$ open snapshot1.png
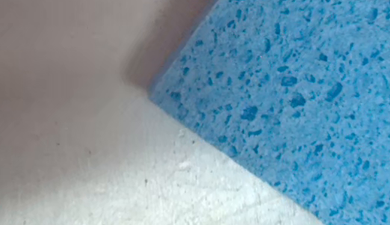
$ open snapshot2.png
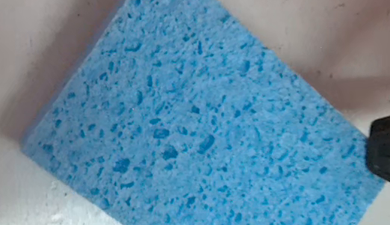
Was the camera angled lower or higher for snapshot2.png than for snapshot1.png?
Higher
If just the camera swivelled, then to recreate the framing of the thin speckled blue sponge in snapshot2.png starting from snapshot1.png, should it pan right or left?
Right
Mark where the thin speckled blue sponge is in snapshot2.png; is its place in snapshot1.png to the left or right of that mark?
Right
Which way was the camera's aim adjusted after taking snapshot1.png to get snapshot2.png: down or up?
Up
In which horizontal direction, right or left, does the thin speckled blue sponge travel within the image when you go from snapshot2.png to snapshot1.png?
Right
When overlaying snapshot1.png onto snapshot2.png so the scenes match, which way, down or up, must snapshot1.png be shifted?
Down
